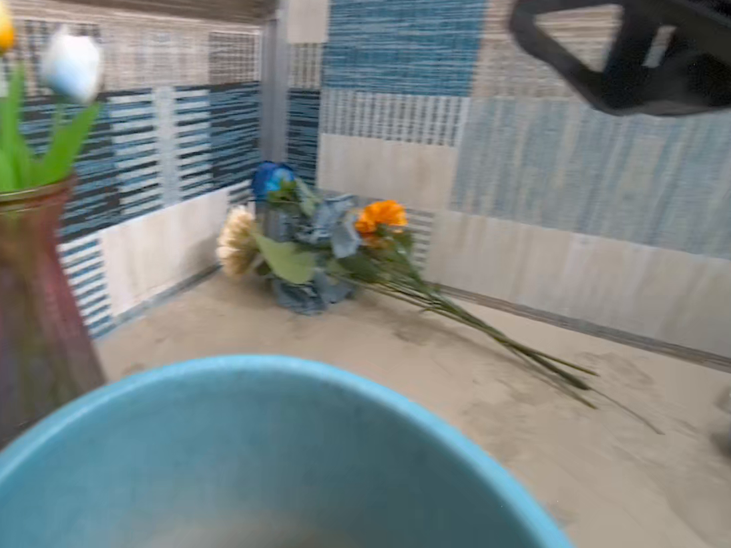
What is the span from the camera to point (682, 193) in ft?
2.026

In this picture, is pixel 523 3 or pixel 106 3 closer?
pixel 523 3

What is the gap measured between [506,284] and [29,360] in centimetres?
62.6

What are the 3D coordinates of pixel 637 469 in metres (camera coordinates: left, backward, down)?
(-0.218, -0.434, 0.154)

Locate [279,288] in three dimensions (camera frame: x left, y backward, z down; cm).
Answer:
(11.9, -59.1, 1.8)

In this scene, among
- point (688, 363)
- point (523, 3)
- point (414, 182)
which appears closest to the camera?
point (523, 3)

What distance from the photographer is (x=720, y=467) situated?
45.5cm

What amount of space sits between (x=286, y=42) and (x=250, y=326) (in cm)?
43.9

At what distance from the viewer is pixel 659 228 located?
2.087 ft

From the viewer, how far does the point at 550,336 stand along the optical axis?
622 mm

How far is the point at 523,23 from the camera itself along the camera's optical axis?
292 mm

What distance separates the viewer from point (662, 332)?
672 millimetres

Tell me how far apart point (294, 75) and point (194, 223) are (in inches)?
11.00

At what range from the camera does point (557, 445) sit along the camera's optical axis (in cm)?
44.4

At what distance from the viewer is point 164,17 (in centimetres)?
51.4

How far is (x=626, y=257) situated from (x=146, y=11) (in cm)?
64.7

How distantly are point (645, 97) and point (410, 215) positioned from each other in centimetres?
46.7

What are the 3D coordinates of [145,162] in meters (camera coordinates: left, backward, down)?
(0.280, -0.531, -0.134)

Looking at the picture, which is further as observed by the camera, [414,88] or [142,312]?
[414,88]

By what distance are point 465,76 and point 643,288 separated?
336 mm

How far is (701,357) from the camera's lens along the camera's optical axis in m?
0.662

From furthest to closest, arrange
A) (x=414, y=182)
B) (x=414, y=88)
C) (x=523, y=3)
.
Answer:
(x=414, y=182), (x=414, y=88), (x=523, y=3)

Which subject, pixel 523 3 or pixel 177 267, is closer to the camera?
pixel 523 3
